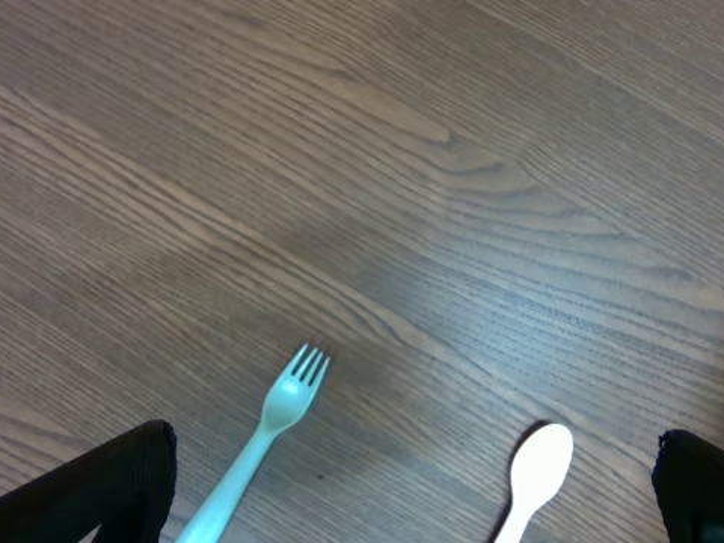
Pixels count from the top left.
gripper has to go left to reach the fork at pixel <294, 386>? yep
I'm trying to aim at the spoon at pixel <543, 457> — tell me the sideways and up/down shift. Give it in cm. right 7.8 centimetres / down 16.6 centimetres
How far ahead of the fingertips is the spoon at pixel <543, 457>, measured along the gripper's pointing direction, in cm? approximately 15.3 centimetres
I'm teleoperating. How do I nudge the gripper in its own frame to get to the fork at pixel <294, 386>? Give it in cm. left 7.5 centimetres / down 12.1 centimetres / forward 16.6 centimetres
